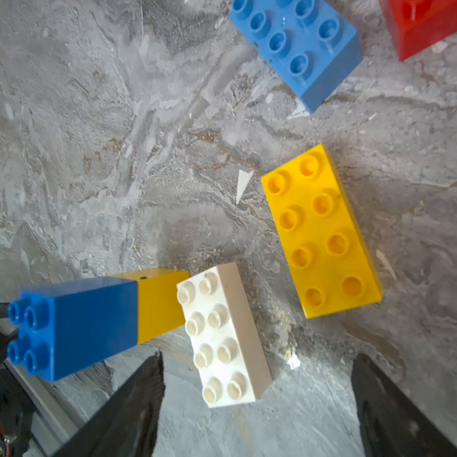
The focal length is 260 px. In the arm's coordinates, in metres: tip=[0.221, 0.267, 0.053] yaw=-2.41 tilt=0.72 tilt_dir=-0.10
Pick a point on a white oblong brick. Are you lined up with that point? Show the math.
White oblong brick: at (224, 336)
Where the gripper would land if lowered straight down: (301, 335)
Gap right in the picture ≈ -0.034 m
Gap up in the picture ≈ 0.000 m
Picture right, in the arm's axes = (cos(yaw), sin(yaw)) = (cos(-2.41), sin(-2.41)) = (-0.744, -0.668)
Picture up, in the arm's axes = (-sin(yaw), cos(yaw)) = (0.668, -0.744)
Move = gap right × picture right + gap up × picture up = -0.034 × (-0.744, -0.668) + 0.000 × (0.668, -0.744) = (0.025, 0.023) m
Target = tip + move = (0.221, 0.267) + (0.025, 0.023) = (0.246, 0.290) m
Length of the move = √(0.025² + 0.023²) = 0.034 m
Lined up (within 0.02 m)? 0.034 ≥ 0.02, so no
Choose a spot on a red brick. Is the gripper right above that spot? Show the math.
Red brick: at (430, 24)
Where the gripper would land if lowered straight down: (301, 335)
Gap right in the picture ≈ 0.056 m
Gap up in the picture ≈ 0.121 m
Picture right, in the arm's axes = (cos(yaw), sin(yaw)) = (cos(-2.41), sin(-2.41)) = (-0.744, -0.668)
Picture up, in the arm's axes = (-sin(yaw), cos(yaw)) = (0.668, -0.744)
Move = gap right × picture right + gap up × picture up = 0.056 × (-0.744, -0.668) + 0.121 × (0.668, -0.744) = (0.039, -0.127) m
Target = tip + move = (0.221, 0.267) + (0.039, -0.127) = (0.260, 0.140) m
Length of the move = √(0.039² + (-0.127)²) = 0.133 m
Lined up (within 0.02 m)? 0.133 ≥ 0.02, so no
